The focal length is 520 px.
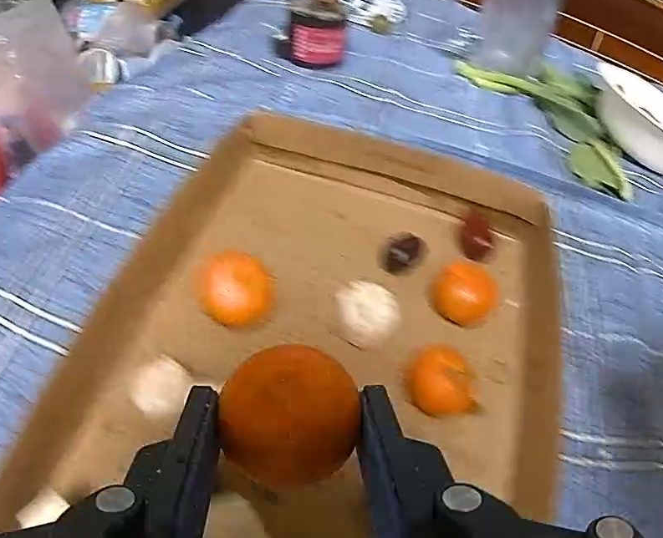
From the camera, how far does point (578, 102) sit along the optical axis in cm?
47.0

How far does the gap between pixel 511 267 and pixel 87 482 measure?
0.26m

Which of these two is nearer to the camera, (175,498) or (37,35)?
(175,498)

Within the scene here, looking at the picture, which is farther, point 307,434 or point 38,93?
point 38,93

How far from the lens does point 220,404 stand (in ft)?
0.36

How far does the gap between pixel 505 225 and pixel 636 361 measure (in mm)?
124

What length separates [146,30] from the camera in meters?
0.87

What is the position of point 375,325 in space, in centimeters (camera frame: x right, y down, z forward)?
(2.1, 2.6, 24.0)

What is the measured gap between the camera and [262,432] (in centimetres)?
10.2

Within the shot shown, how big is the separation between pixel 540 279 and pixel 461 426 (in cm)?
10.3

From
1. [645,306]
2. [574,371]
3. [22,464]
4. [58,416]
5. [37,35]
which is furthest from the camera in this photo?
[37,35]

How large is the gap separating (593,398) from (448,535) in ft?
0.74

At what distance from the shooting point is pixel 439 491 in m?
0.08

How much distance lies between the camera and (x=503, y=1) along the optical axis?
0.43 metres

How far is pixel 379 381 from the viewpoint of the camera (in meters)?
0.24

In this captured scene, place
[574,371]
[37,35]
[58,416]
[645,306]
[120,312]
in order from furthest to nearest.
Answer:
1. [37,35]
2. [645,306]
3. [574,371]
4. [120,312]
5. [58,416]

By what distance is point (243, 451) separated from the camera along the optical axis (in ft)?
0.34

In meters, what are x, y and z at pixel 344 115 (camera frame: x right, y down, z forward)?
(0.012, -0.121, 0.393)

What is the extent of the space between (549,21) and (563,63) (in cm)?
13.9

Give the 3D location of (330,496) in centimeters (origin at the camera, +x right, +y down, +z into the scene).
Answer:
(0.1, 9.5, 20.0)

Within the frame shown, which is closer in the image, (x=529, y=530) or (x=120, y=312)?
(x=529, y=530)

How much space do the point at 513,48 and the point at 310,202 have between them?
304 millimetres

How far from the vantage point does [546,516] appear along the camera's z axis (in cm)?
17.7
